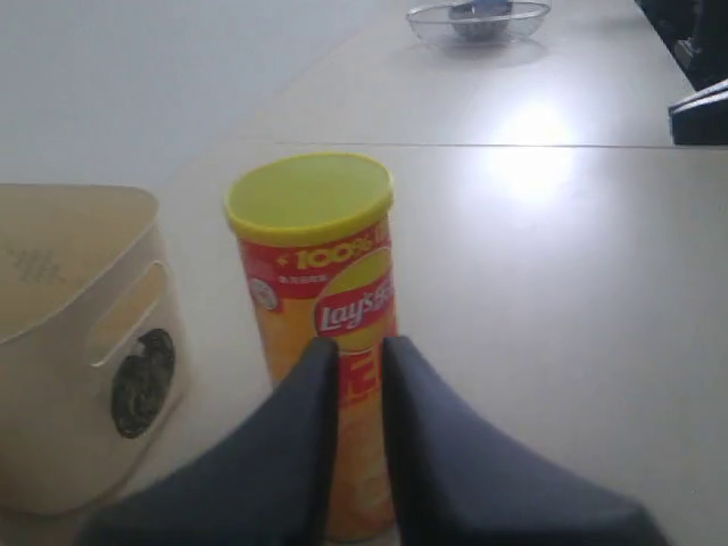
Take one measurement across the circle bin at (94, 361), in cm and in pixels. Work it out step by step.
Actual size ≈ 20.1 cm
Edge pixels: (94, 187), (94, 498)
Size in the image = 498 − 187 = 311 px
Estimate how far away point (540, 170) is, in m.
0.674
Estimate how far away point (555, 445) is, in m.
0.352
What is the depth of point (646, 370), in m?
0.396
